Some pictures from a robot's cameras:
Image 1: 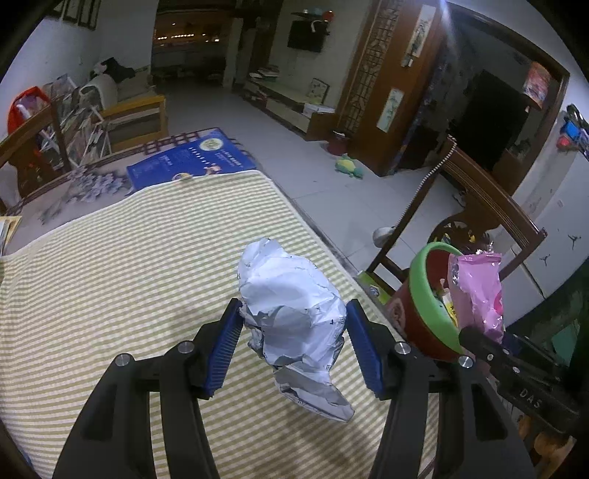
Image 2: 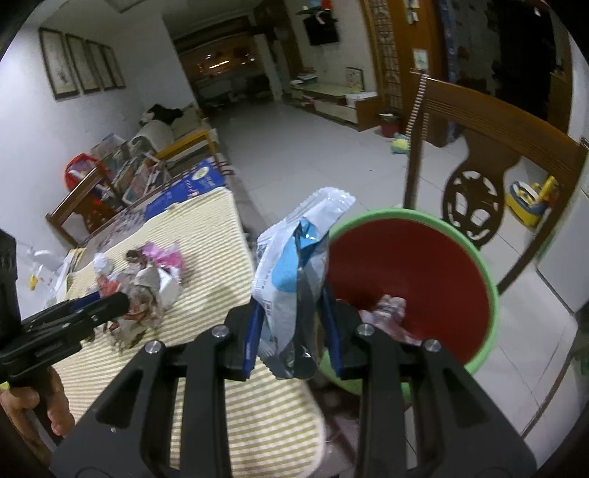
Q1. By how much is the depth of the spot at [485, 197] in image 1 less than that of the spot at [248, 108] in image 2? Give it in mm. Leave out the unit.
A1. 3916

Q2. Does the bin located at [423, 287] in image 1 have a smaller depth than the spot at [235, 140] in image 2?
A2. yes

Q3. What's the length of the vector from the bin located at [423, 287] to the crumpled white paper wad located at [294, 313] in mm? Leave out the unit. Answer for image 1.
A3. 261

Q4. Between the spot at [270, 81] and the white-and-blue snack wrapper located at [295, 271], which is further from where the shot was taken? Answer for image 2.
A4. spot at [270, 81]

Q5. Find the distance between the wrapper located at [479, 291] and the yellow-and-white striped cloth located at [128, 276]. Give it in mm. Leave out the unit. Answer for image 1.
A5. 390

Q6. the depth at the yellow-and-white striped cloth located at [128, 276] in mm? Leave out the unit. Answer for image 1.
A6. 250

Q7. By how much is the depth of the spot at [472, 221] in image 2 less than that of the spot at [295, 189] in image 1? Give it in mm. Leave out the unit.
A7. 1320

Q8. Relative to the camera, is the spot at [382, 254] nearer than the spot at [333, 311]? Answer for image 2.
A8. no

